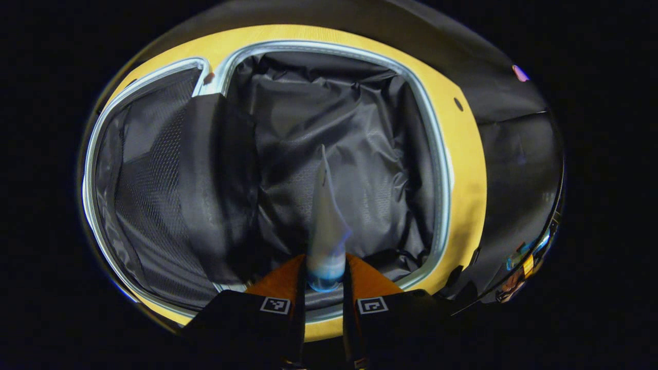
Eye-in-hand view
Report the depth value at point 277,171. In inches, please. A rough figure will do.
That's 6 in.
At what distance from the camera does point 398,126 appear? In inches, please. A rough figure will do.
Depth: 7 in.
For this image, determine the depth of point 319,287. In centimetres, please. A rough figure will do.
11 cm, roughly.
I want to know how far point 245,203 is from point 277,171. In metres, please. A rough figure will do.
Roughly 0.05 m in a straight line.
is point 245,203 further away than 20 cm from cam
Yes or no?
no
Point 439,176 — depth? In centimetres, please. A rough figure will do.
That's 14 cm.
